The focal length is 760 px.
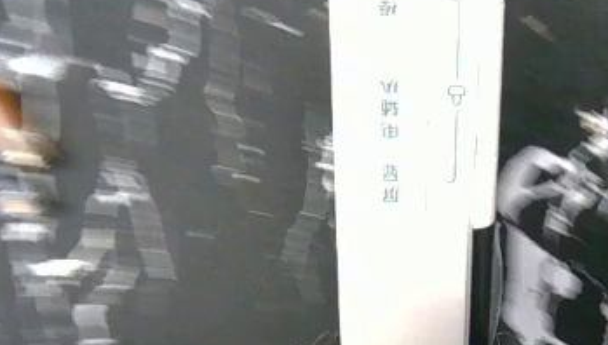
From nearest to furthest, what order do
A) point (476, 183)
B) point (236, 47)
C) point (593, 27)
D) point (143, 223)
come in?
point (476, 183) → point (593, 27) → point (236, 47) → point (143, 223)

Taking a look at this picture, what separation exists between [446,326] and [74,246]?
195 mm

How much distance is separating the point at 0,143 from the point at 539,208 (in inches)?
7.87

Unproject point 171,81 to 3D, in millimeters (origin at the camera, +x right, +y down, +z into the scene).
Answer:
(-37, -26, 241)

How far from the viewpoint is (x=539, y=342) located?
6.97 inches

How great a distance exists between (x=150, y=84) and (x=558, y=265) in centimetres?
13.7

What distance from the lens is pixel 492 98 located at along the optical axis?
10.9 cm

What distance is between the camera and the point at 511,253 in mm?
178

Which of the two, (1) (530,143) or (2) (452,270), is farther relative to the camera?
(1) (530,143)

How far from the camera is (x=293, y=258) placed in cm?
22.3

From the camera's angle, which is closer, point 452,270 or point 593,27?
point 452,270

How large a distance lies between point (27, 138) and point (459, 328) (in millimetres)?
211

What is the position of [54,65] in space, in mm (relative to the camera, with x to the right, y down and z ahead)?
(-79, -34, 274)

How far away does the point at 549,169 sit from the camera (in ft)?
0.554

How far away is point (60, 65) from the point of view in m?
0.272

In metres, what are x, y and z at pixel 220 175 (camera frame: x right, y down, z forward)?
(-0.023, 0.001, 0.235)

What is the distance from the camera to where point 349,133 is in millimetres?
115

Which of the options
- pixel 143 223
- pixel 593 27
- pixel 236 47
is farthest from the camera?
pixel 143 223

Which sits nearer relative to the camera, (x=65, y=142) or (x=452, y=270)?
(x=452, y=270)

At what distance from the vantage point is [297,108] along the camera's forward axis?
21.3cm

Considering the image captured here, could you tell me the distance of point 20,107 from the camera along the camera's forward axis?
290mm

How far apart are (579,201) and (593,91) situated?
0.082 ft
